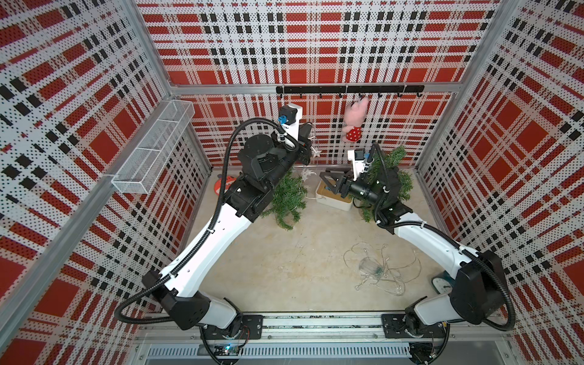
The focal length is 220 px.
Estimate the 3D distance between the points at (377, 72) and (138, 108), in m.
0.887
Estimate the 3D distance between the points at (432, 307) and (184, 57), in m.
1.147
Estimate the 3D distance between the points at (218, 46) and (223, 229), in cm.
72.3
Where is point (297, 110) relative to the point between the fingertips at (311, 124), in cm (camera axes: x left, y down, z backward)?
3.1, 0.5, 11.6
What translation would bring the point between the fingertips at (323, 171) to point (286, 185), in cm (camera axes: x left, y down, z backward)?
12.2, 4.3, -4.4
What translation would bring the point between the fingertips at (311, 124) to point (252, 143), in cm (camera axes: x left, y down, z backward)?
11.8, 8.0, 14.8
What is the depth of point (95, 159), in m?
0.605
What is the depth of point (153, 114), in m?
0.823
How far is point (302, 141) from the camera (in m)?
0.506
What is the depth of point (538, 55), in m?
0.637
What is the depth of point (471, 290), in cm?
42.0
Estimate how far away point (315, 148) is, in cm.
63.9
